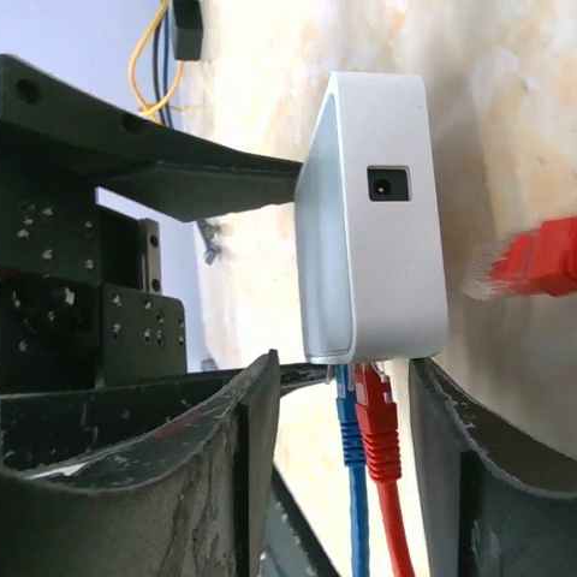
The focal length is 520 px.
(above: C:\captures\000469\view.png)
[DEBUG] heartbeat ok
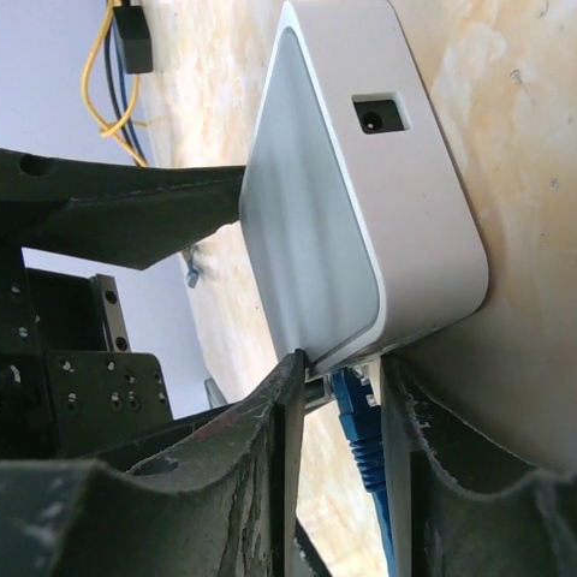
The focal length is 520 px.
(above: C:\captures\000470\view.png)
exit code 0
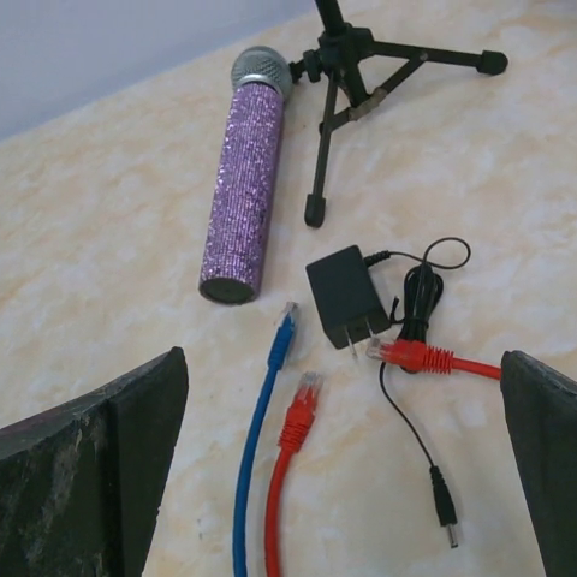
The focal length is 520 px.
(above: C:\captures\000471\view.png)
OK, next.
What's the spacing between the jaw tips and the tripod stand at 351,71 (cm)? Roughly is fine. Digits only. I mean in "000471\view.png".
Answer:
28
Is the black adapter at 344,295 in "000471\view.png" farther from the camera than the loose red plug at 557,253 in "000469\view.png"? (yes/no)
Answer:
yes
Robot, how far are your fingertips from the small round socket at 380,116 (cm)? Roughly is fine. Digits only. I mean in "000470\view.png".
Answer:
7
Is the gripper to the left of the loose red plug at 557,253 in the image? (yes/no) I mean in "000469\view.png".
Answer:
yes
